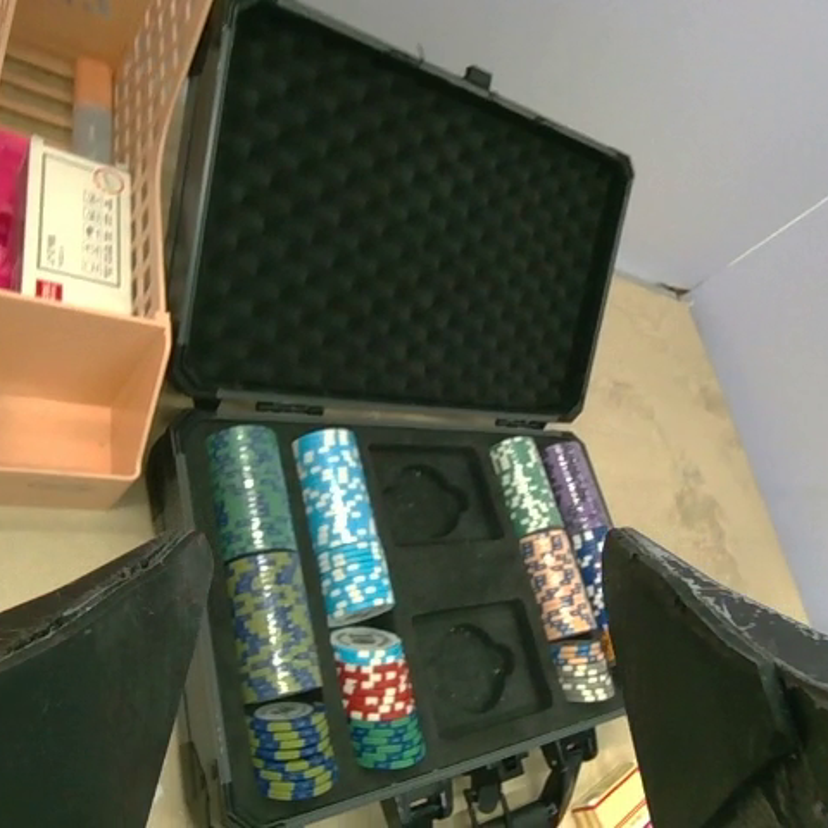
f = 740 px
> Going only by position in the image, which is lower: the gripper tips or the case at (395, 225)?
The gripper tips.
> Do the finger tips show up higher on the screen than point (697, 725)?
Yes.
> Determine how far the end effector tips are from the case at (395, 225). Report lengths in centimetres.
Approximately 35.2 cm.
